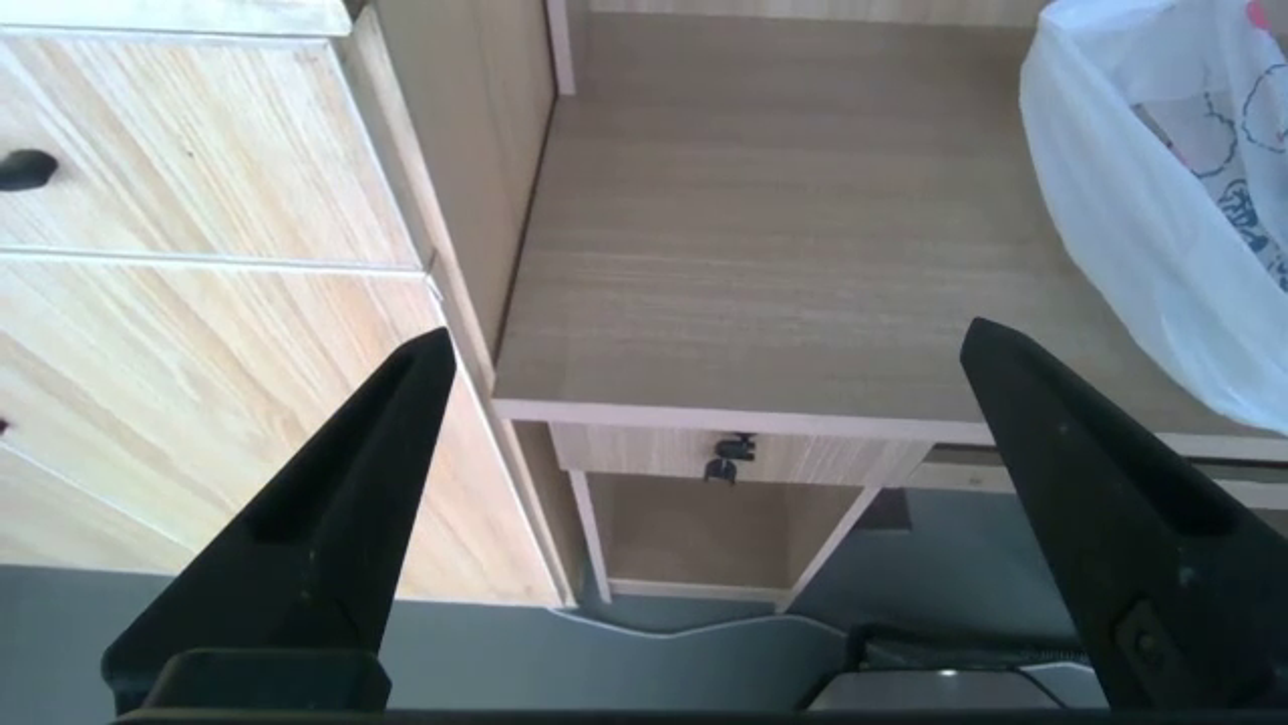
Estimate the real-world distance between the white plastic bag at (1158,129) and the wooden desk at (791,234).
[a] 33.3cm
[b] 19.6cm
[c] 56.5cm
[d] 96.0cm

a

